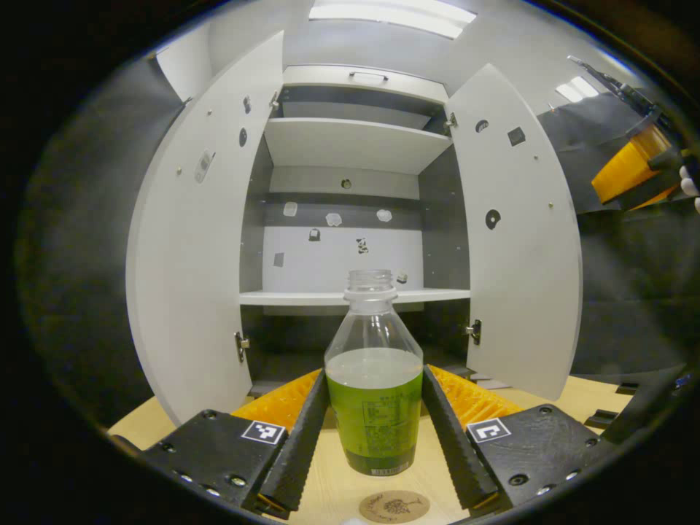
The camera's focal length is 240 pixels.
pixel (424, 106) z distance from camera (centimeters): 51.5
camera depth of pixel (423, 275) (centimeters): 72.1
which nearer pixel (538, 295) vs pixel (249, 149): pixel (538, 295)
pixel (544, 275) vs pixel (268, 358) closest: pixel (544, 275)
pixel (310, 284) distance from viewpoint (centimeters): 65.8
